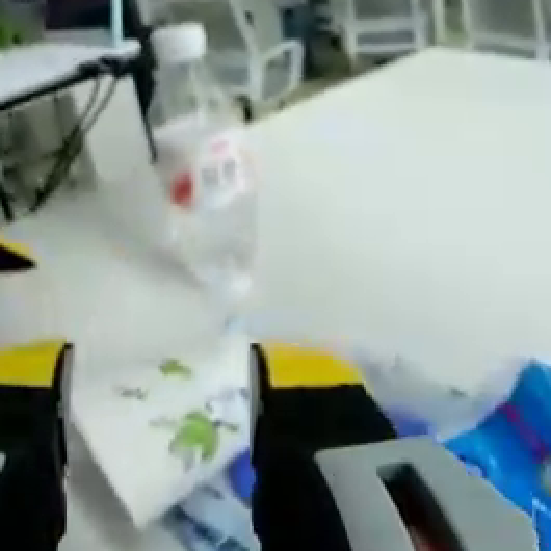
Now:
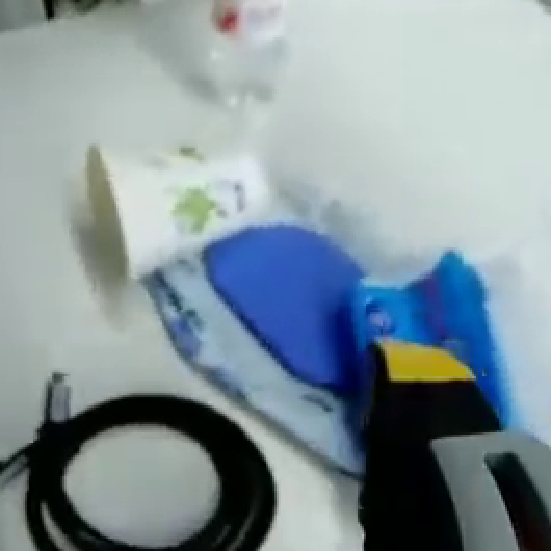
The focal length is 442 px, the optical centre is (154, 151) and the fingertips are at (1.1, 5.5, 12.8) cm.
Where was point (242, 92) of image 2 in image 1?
[218, 264]
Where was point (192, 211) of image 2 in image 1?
[194, 438]
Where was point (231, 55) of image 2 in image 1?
[194, 226]
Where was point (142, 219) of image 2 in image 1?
[134, 467]
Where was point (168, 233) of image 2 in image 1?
[172, 473]
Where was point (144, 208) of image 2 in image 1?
[133, 454]
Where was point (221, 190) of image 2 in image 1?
[224, 402]
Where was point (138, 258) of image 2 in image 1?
[146, 505]
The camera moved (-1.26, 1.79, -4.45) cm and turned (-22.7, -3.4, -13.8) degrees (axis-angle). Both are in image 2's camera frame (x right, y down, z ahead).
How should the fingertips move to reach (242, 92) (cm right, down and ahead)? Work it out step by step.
Same point in image 1: (218, 264)
Lens distortion: too large to triangulate
Depth by eye ~ 36.1 cm
Right of the camera = (x - centre x) * depth / focal length = (242 - 154) * 36.1 / 442 = 7.2 cm
Down from the camera = (y - centre y) * depth / focal length = (92 - 151) * 36.1 / 442 = -4.8 cm
Offset = (right, down, depth) - fingertips = (7.2, -4.8, 36.1) - (1.1, 5.5, 12.8) = (6.1, -10.3, 23.3) cm
Would the fingertips close on that exact spot? no
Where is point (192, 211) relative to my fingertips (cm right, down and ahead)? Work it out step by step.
Same point in image 1: (194, 438)
Lens distortion: too large to triangulate
Depth by eye ~ 21.2 cm
Right of the camera = (x - centre x) * depth / focal length = (192 - 154) * 21.2 / 442 = 1.8 cm
Down from the camera = (y - centre y) * depth / focal length = (211 - 151) * 21.2 / 442 = 2.9 cm
Offset = (right, down, depth) - fingertips = (1.8, 2.9, 21.2) - (1.1, 5.5, 12.8) = (0.7, -2.6, 8.4) cm
Would the fingertips close on that exact spot? no
